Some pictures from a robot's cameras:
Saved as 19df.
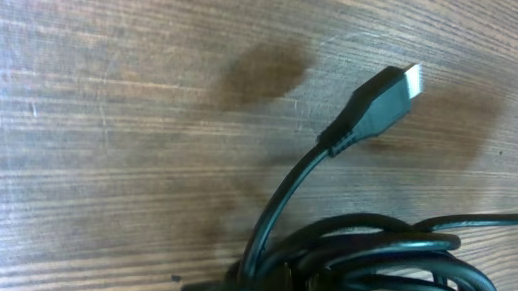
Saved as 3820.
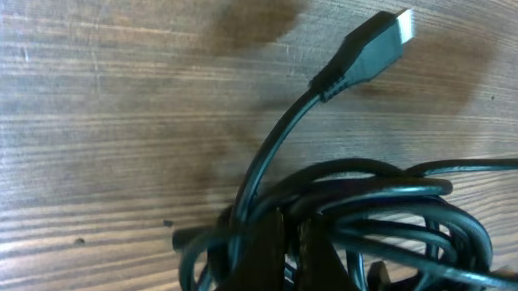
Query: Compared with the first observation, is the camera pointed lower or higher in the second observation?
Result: Lower
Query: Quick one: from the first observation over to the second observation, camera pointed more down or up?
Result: Down
